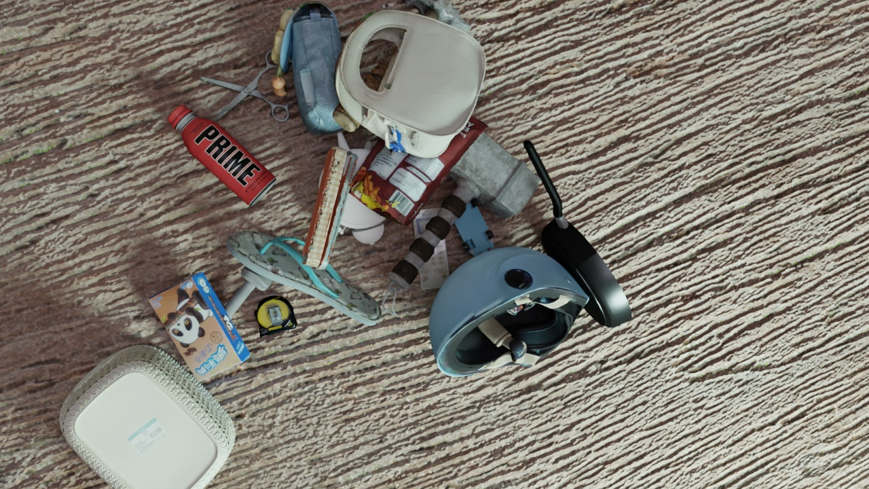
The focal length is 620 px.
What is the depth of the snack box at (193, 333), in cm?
95.4
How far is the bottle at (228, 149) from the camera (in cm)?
95.2
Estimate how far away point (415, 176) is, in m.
0.905
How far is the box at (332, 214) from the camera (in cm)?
91.8
